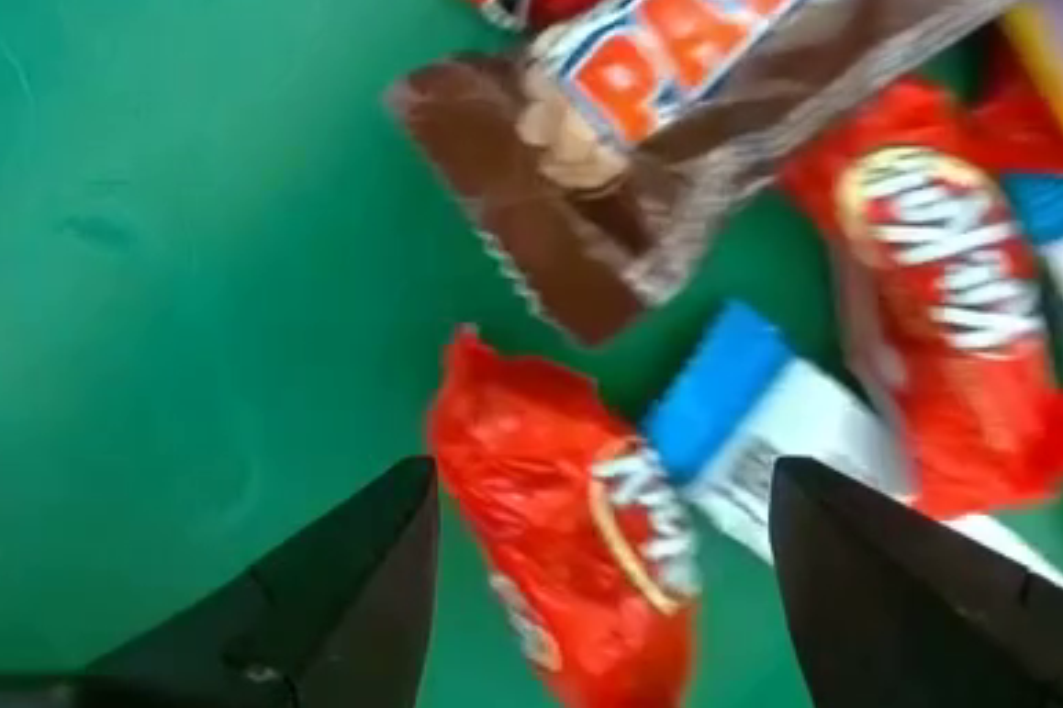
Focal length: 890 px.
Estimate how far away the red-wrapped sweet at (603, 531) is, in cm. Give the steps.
Physical size ≈ 3.1 cm
Edge pixels: (494, 585), (672, 498)
Size in pixels = √((672 − 494)² + (585 − 498)²) = 198 px
Depth = focal length × physical size / size in pixels = 890 × 3.1 / 198 = 13.9 cm
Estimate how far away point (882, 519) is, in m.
0.084
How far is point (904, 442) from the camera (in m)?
0.140
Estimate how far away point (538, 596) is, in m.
0.137
